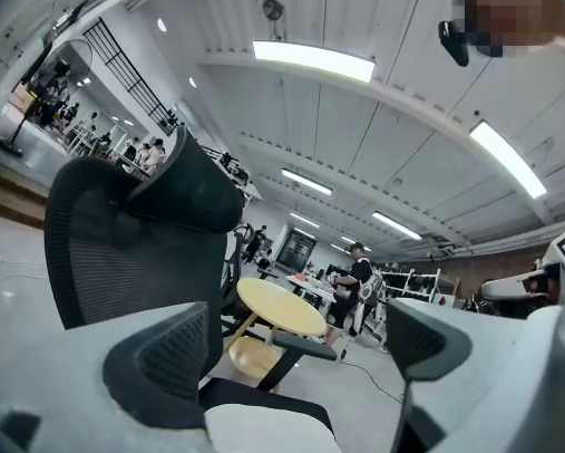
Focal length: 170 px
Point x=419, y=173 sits 1916 millimetres from the camera.
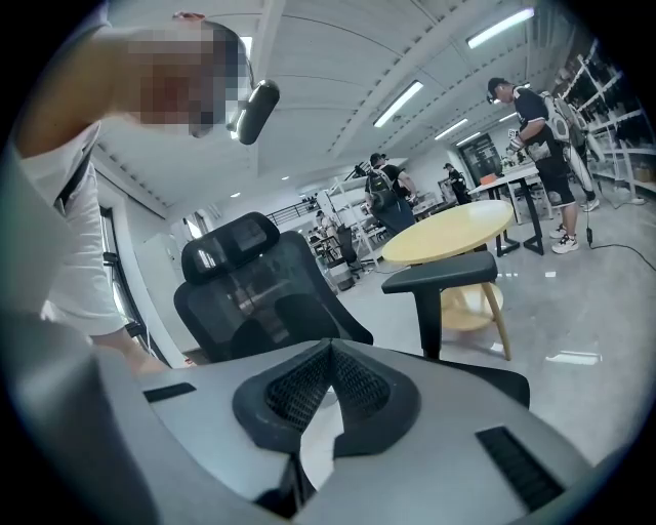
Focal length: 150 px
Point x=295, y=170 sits 3064 millimetres from the camera.
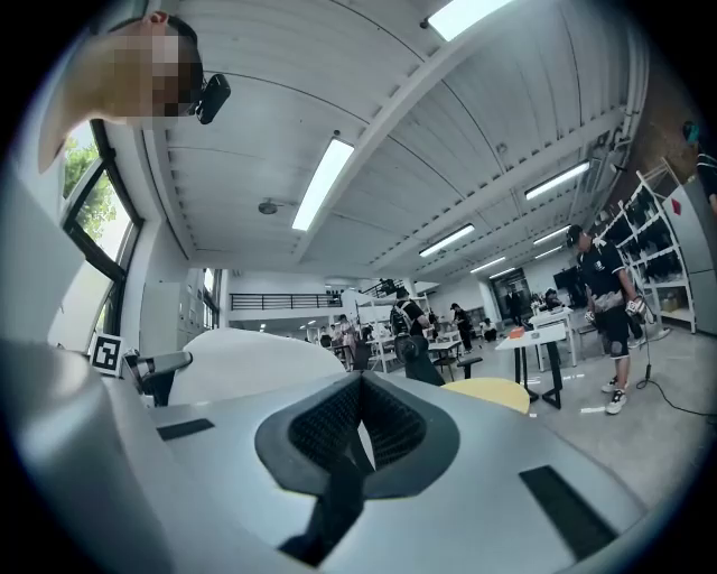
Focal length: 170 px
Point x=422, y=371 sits 1235 millimetres from the camera.
